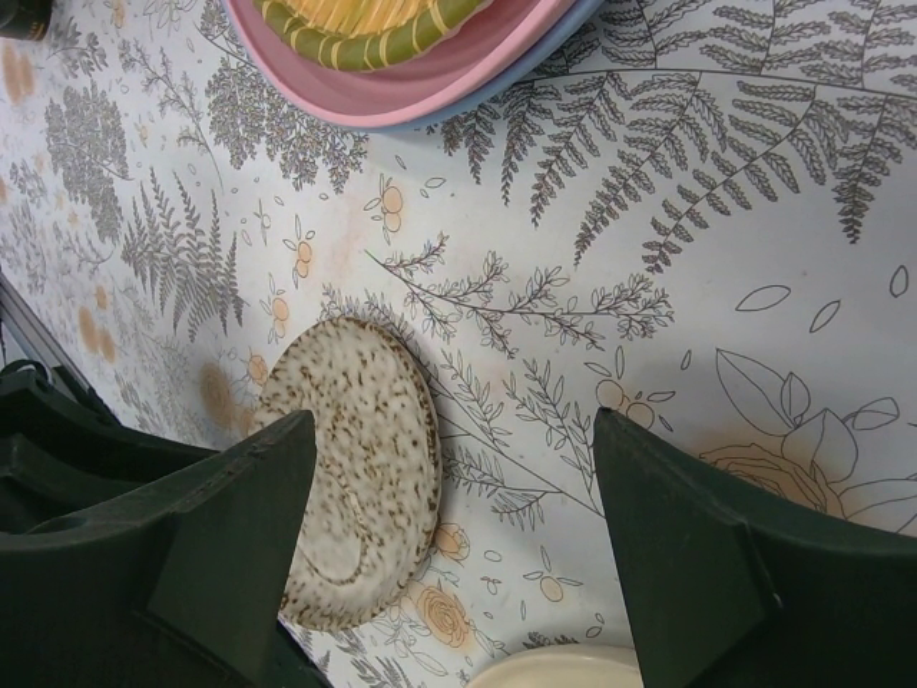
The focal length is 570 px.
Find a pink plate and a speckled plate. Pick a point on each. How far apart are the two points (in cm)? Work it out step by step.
Pink plate: at (399, 93), depth ~ 15.6 cm
Speckled plate: at (346, 371), depth ~ 23.5 cm
Difference in the image plane ~ 8.6 cm
Depth difference = 23.5 - 15.6 = 7.9 cm
Distance = sqrt(difference in the image plane**2 + depth difference**2) = sqrt(8.6**2 + 7.9**2) = 11.7 cm
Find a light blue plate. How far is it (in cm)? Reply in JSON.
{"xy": [523, 68], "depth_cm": 12.9}
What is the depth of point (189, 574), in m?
0.081
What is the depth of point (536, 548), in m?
0.195
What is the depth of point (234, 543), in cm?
9.6
